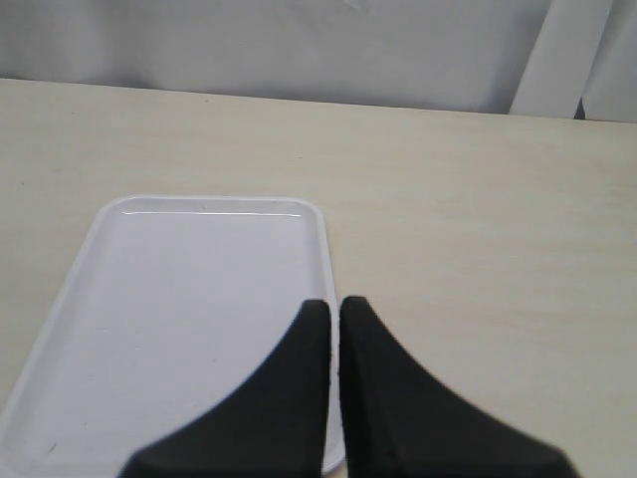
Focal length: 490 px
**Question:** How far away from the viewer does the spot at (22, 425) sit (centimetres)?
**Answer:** Depth: 28.8 centimetres.

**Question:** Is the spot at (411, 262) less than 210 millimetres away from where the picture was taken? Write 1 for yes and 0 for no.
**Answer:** 0

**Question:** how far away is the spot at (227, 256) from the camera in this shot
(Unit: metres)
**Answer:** 0.422 metres from the camera.

